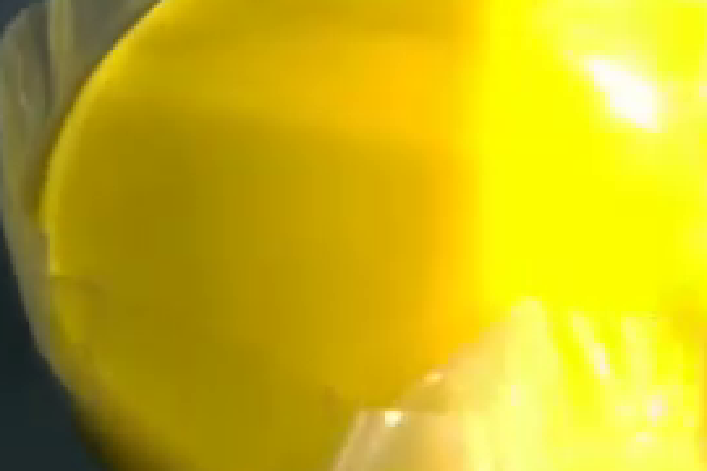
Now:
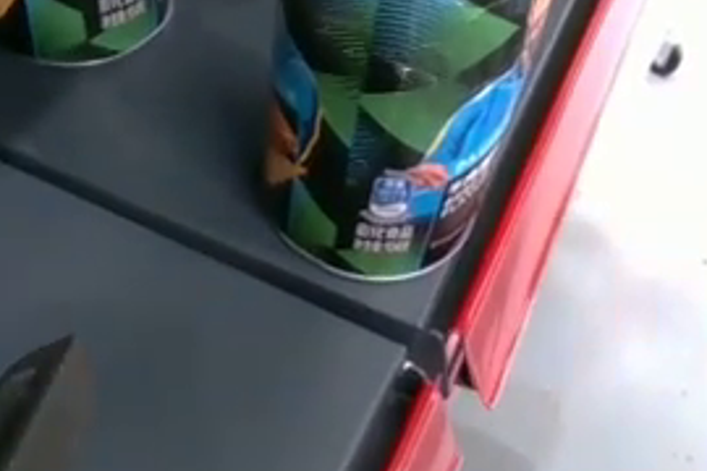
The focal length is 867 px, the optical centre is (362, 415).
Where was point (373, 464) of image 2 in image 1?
out of view
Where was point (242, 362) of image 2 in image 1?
out of view
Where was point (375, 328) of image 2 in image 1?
out of view
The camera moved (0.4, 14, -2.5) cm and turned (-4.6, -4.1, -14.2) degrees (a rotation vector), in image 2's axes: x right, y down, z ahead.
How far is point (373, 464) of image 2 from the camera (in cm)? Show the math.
In image 1: out of view, so can't triangulate
Depth by eye ≈ 23.8 cm
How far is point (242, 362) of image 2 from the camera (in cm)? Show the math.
In image 1: out of view, so can't triangulate
Depth by eye ≈ 24.1 cm
